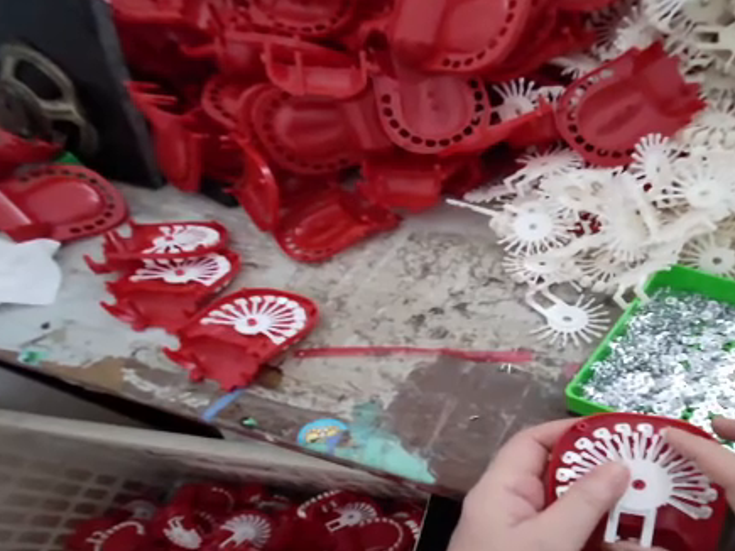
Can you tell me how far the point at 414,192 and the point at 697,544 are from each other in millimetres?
368

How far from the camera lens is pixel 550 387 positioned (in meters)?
0.319

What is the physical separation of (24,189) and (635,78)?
1.639 feet

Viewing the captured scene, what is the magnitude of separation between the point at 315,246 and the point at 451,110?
0.173m

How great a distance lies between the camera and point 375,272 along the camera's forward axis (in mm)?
440

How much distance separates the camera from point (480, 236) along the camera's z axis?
1.454 ft

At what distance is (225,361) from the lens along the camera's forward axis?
399 millimetres

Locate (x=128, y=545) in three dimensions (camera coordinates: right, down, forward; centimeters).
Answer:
(-36.9, 55.3, 85.4)

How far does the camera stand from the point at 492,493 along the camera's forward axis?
20.1cm

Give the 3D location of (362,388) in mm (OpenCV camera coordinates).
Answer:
(-4, 99, 360)

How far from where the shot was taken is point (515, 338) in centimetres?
35.6

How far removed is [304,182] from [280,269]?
126 mm

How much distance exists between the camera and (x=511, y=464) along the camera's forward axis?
8.43 inches

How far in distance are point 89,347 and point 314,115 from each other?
0.285 metres

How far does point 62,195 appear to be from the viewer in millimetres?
568

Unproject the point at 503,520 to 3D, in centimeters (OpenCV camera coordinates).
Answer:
(5.1, 12.8, 19.0)

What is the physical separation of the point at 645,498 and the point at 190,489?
0.907 metres

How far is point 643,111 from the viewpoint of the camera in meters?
0.379
